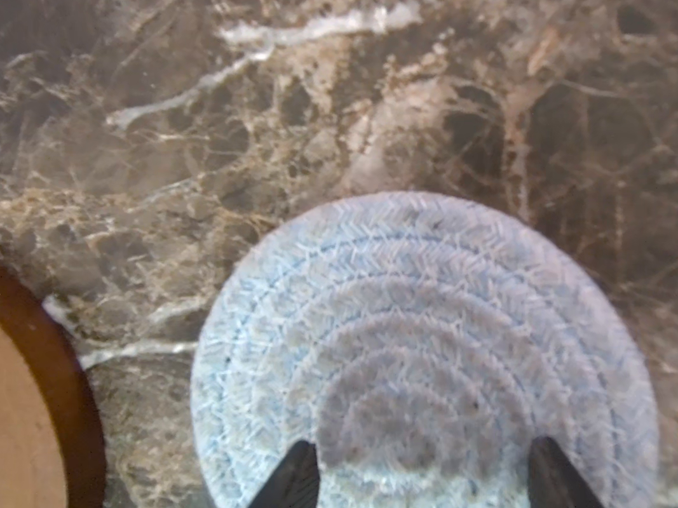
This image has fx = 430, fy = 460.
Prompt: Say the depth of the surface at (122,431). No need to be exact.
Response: Somewhere near 138 mm.

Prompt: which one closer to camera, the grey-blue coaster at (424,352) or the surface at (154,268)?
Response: Pretty sure it's the grey-blue coaster at (424,352).

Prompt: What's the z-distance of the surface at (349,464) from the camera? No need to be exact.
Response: Looks like 107 mm.

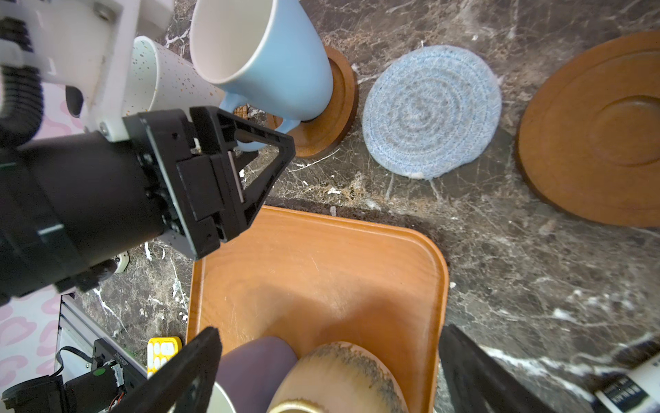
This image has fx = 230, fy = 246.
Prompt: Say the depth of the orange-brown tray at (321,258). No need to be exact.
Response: Somewhere near 241 mm.

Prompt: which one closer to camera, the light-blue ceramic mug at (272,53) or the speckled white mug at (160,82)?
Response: Pretty sure it's the light-blue ceramic mug.

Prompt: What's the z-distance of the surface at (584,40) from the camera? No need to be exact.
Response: Looks like 158 mm.

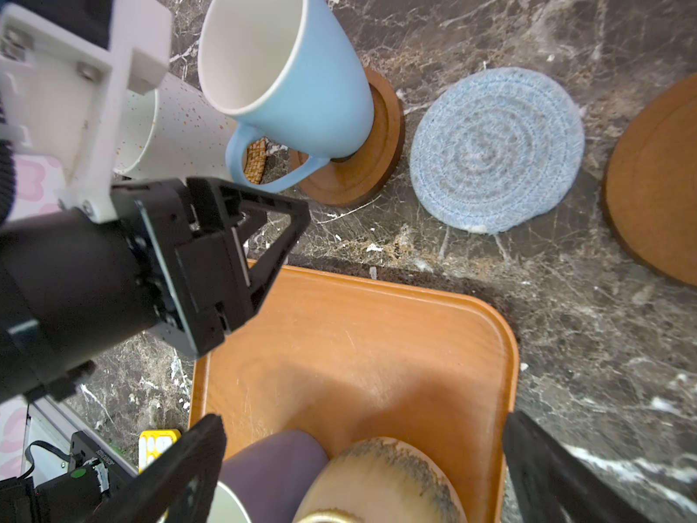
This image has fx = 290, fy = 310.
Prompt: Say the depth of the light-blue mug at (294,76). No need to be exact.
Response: Somewhere near 151 mm.

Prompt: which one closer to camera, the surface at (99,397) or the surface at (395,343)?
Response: Pretty sure it's the surface at (395,343).

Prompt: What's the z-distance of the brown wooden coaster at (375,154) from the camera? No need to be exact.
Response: Looks like 235 mm.

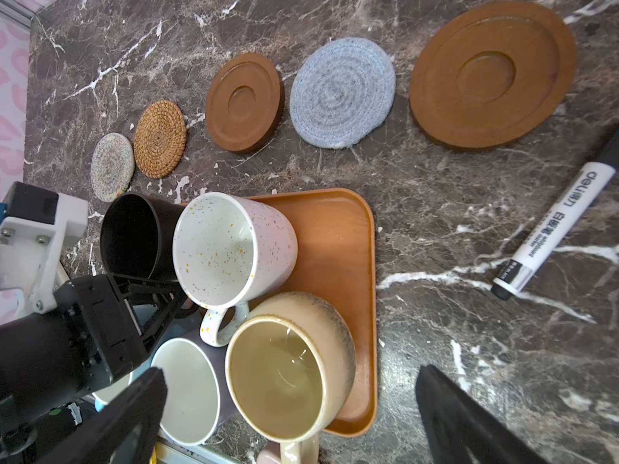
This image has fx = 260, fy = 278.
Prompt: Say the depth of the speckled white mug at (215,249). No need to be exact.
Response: Somewhere near 268 mm.

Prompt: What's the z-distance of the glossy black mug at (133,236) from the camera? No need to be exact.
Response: Looks like 275 mm.

